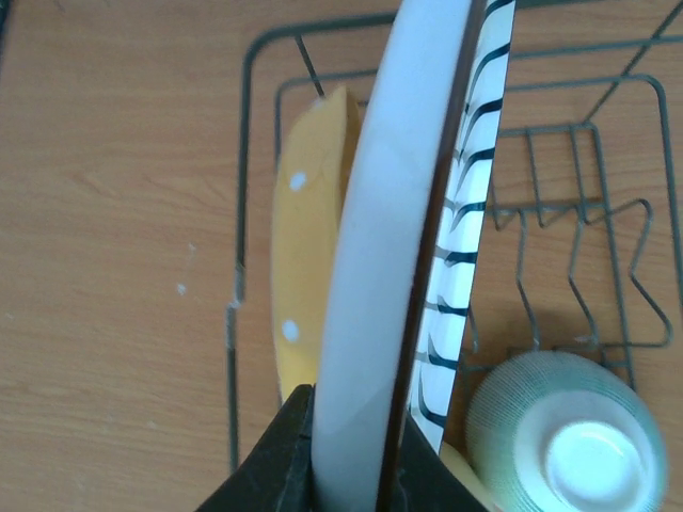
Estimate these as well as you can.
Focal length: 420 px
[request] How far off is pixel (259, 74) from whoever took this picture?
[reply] 35.0 cm
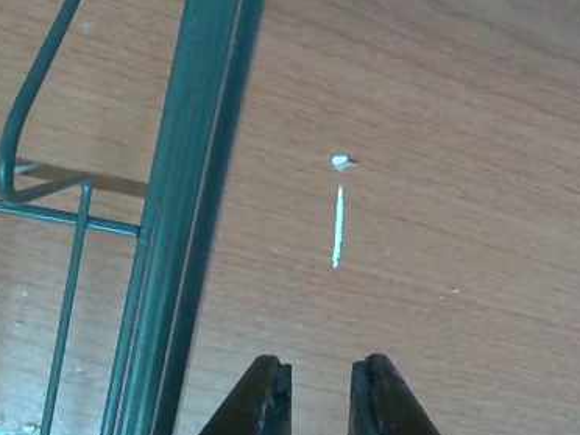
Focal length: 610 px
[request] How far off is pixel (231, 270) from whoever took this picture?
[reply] 18.0 cm
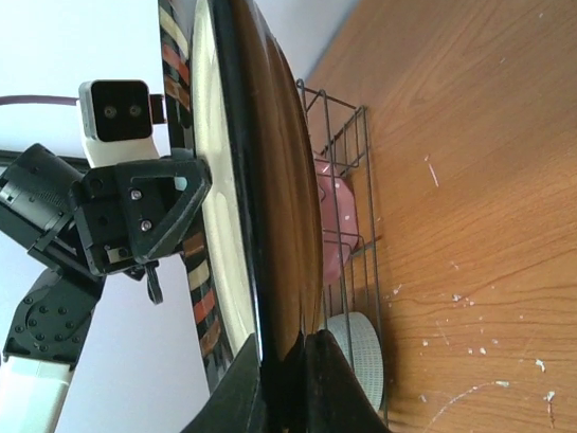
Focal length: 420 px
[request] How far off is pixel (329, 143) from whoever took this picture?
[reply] 56.2 cm
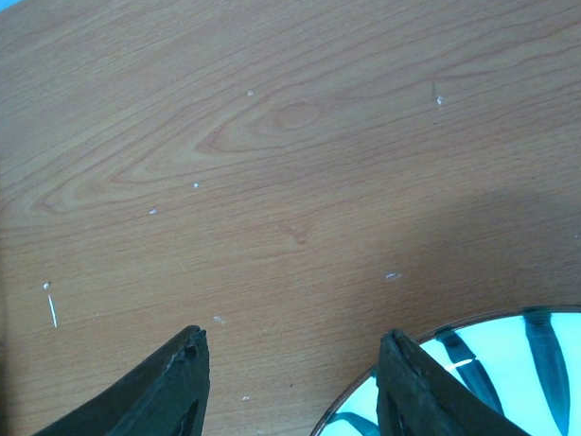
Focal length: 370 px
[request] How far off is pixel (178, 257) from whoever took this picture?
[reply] 23.5 cm
